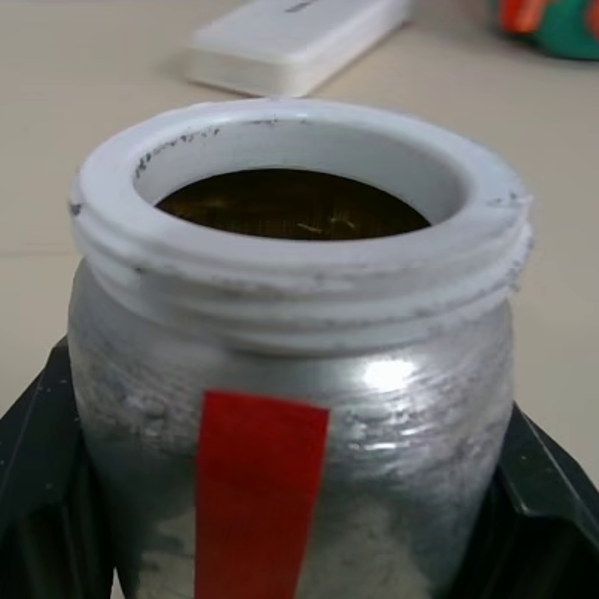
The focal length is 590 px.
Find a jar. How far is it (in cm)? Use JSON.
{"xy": [385, 333], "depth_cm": 5.2}
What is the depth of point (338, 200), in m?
0.073
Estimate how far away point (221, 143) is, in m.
0.070
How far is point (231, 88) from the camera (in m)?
0.391
